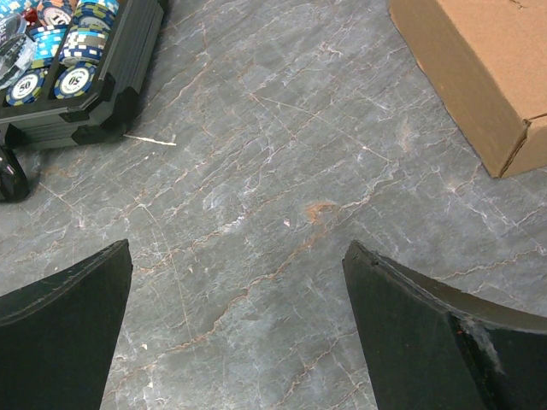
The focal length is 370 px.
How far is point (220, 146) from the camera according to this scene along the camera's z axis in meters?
0.288

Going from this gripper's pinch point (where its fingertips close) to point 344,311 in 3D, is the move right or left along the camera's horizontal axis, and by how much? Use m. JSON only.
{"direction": "right", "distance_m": 0.054}

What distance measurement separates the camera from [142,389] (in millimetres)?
222

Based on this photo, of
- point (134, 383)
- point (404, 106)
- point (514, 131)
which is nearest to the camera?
point (514, 131)

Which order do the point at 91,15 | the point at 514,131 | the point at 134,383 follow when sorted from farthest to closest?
the point at 91,15
the point at 134,383
the point at 514,131

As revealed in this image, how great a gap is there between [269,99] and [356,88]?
0.218ft

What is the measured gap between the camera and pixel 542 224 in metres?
0.208

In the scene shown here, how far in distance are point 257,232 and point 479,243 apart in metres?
0.128

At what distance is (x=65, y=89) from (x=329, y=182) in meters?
0.226

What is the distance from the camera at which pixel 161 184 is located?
0.287m

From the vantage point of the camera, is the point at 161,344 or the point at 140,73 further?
the point at 140,73

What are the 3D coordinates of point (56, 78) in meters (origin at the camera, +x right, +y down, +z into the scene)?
(-0.184, -0.108, 0.297)

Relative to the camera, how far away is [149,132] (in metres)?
0.315

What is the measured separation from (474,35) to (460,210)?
9.6 cm

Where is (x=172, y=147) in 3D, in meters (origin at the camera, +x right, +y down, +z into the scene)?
(-0.084, -0.048, 0.301)

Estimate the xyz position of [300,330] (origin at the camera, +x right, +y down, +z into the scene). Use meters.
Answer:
(0.015, 0.072, 0.215)

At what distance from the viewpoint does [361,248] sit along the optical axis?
13.5cm

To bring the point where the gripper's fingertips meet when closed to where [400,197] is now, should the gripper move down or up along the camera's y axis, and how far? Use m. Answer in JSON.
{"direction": "up", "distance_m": 0.022}

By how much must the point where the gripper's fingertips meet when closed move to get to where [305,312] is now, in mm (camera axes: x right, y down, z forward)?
(33, 46, 69)

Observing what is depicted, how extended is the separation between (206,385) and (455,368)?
174 mm

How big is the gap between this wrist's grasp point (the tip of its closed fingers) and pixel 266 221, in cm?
10.2

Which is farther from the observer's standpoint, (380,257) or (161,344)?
(161,344)

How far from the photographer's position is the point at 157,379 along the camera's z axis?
0.222 meters

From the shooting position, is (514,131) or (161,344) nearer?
(514,131)

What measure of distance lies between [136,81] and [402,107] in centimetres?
21.9

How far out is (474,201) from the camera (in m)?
0.221

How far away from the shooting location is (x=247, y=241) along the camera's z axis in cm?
24.7
